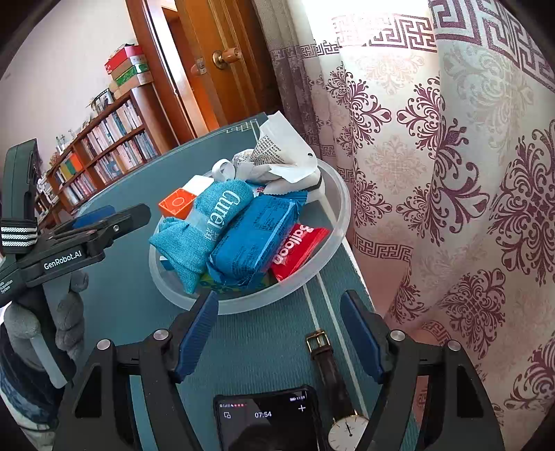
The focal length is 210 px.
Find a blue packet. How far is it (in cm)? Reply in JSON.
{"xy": [253, 239], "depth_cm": 15.6}
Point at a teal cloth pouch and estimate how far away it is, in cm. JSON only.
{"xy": [208, 222], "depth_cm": 16.0}
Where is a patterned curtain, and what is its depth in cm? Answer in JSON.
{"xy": [451, 173], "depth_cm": 9.6}
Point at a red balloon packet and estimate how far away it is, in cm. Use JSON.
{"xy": [298, 250], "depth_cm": 17.4}
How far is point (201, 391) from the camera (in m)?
0.133
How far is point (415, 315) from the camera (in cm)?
20.8
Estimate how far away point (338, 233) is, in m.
0.164
